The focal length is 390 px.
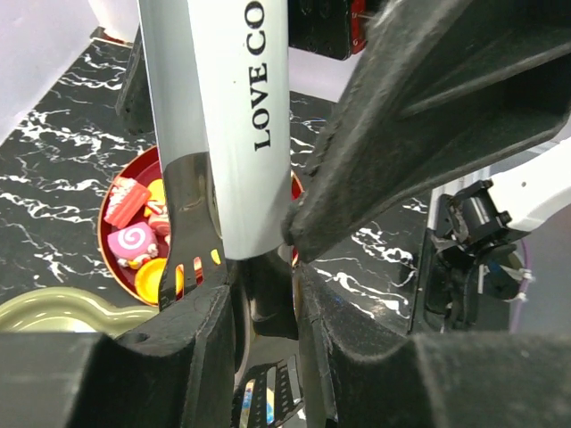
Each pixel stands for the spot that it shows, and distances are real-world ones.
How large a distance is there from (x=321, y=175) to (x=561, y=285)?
644 mm

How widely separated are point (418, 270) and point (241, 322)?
1.627 ft

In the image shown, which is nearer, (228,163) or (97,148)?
(228,163)

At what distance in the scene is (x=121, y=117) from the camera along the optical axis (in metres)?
0.133

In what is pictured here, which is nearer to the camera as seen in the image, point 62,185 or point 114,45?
point 62,185

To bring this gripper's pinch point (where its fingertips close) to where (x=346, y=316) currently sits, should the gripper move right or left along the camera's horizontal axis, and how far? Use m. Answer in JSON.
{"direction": "right", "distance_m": 0.021}

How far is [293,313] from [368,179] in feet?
0.185

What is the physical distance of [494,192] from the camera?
1.493 feet

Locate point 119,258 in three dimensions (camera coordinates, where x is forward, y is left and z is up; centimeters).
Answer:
(51.4, 22.6, -6.0)

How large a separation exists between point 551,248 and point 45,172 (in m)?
0.808

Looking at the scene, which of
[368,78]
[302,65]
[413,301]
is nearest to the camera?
[368,78]

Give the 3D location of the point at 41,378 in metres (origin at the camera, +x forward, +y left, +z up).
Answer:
(0.031, 0.020, -0.014)

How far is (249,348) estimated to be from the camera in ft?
0.387

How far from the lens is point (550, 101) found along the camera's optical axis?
0.100 meters

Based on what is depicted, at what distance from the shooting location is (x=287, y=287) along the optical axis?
114 millimetres

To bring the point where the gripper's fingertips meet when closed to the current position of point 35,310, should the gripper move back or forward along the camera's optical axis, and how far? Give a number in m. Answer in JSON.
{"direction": "forward", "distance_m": 0.109}

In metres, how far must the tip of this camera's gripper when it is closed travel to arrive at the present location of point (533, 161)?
0.396

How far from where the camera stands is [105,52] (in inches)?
29.78

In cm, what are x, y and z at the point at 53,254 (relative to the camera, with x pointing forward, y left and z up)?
(54.0, 33.3, -5.8)

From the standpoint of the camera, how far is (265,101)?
0.077 meters

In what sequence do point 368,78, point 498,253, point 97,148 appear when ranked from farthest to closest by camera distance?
point 97,148
point 498,253
point 368,78

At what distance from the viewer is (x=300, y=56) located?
0.695 m

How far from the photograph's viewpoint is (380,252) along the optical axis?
0.576 metres

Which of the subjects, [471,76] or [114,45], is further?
[114,45]

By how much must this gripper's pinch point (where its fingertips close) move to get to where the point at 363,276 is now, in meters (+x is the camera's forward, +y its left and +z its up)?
(0.407, -0.119, -0.071)

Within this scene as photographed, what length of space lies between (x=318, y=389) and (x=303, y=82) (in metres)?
0.712

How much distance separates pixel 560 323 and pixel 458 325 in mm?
151
